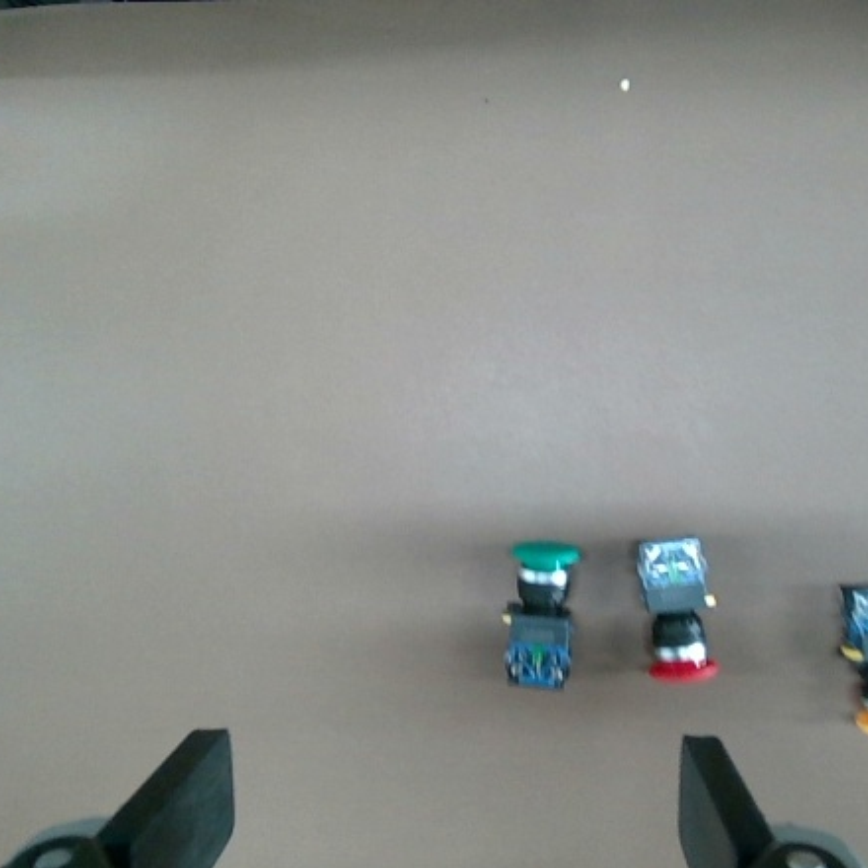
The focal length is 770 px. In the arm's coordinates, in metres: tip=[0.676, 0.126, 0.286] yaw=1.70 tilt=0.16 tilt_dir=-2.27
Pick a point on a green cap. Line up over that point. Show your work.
Green cap: at (541, 553)
Where the gripper would land: (542, 587)
Gap right in the image ≈ -0.001 m
Gap up in the image ≈ 0.018 m
Image right, in the arm's axes = (cos(yaw), sin(yaw)) = (cos(1.70), sin(1.70)) = (-0.129, 0.992)
Image up, in the arm's axes = (-sin(yaw), cos(yaw)) = (-0.992, -0.129)
Move = gap right × image right + gap up × image up = -0.001 × (-0.129, 0.992) + 0.018 × (-0.992, -0.129) = (-0.018, -0.003) m
Target = tip + move = (0.676, 0.126) + (-0.018, -0.003) = (0.658, 0.123) m
Length of the move = √((-0.018)² + (-0.003)²) = 0.018 m
Already lined up (within 0.02 m)? 0.018 < 0.02, so yes
